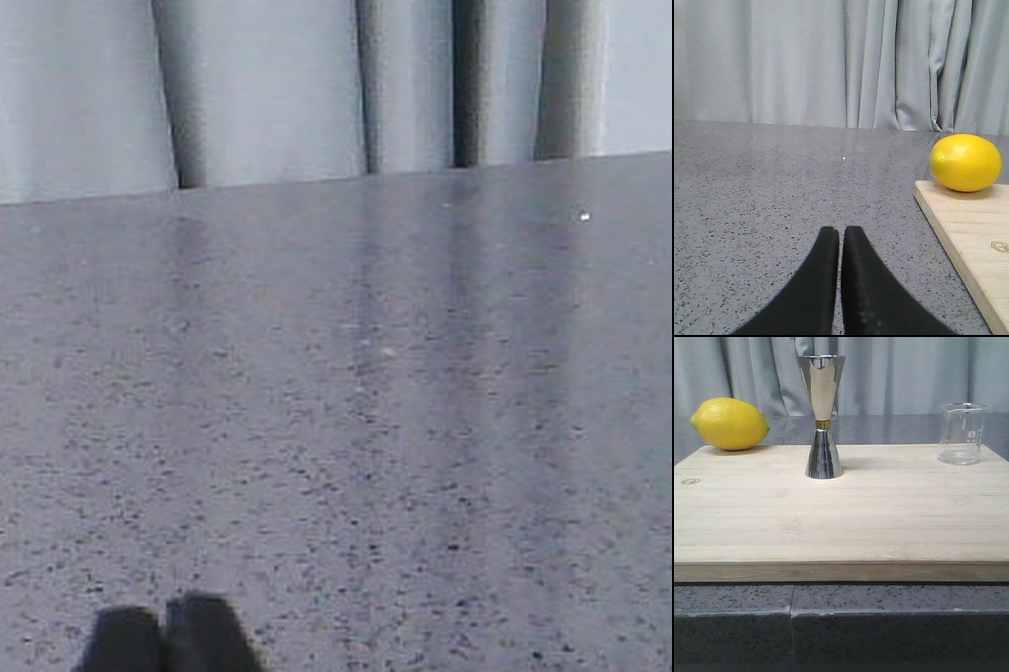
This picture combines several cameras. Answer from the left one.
**Is point column 449, row 6 more remote from the camera than point column 117, row 512?**
Yes.

**If I'm looking through this camera, how far away is point column 406, row 590? Answer in a sentence.**
Along the camera's viewing axis, point column 406, row 590 is 0.310 m out.

**I need to know: is point column 343, row 466 nearer the camera than point column 429, row 18 is?**
Yes.

**I want the one farther from the camera, point column 466, row 180 or point column 469, row 620. Answer in a sentence.**
Between point column 466, row 180 and point column 469, row 620, the object deeper in the scene is point column 466, row 180.

**Give me the direct distance from point column 449, row 6 to point column 117, row 512. Answer in a sentence.**
Going straight from point column 449, row 6 to point column 117, row 512 covers 0.449 m.

